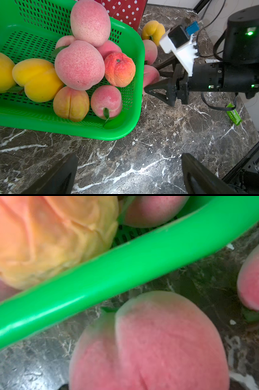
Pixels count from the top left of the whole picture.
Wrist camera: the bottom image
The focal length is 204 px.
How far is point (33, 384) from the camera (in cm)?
16.2
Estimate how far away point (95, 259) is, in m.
0.07
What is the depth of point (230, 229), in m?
0.07
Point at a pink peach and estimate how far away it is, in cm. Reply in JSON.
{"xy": [148, 364], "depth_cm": 7.0}
